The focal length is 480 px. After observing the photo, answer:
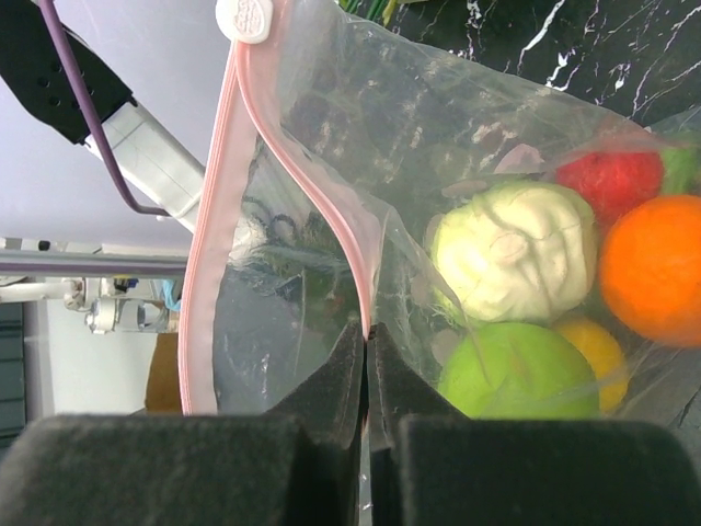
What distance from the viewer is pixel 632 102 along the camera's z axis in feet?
1.119

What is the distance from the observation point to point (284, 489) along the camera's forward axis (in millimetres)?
32

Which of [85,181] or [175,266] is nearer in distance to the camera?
[85,181]

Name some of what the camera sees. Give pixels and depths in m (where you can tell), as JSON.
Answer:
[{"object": "orange ball", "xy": [674, 269], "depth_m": 0.235}, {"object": "pink zipper", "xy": [210, 241]}, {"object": "lime-green ball", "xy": [517, 378]}]

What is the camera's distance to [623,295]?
25.0cm

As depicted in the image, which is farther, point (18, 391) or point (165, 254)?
point (18, 391)

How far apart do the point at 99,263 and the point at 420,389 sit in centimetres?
82.4

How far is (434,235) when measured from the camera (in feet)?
0.817

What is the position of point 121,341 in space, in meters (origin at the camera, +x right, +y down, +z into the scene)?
(-1.205, 0.413, 2.545)

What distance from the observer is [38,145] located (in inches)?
26.65

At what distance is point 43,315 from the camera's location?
242.9cm

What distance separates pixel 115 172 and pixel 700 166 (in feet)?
1.404

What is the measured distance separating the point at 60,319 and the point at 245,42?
2.756 m

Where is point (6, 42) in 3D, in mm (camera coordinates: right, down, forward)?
(-226, -145, 322)

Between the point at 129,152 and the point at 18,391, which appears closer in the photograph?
the point at 129,152

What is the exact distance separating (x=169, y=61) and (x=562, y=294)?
0.638 metres

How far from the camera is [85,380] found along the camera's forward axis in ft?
7.763

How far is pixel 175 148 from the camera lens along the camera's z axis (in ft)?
1.421
